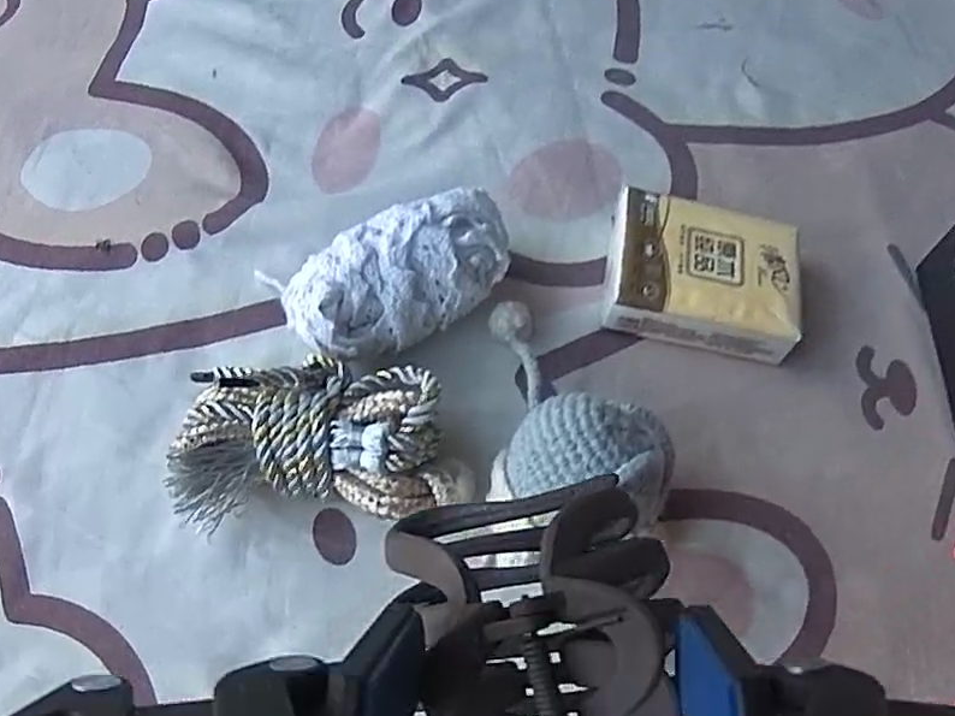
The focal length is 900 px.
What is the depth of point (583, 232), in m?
0.36
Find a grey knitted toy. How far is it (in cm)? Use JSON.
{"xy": [569, 438], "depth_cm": 27.3}
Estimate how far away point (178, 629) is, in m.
0.28
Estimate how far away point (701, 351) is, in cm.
35.1
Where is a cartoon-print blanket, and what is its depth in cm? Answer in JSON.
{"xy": [195, 47], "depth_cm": 38.2}
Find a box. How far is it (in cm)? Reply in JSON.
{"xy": [697, 274], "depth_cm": 33.2}
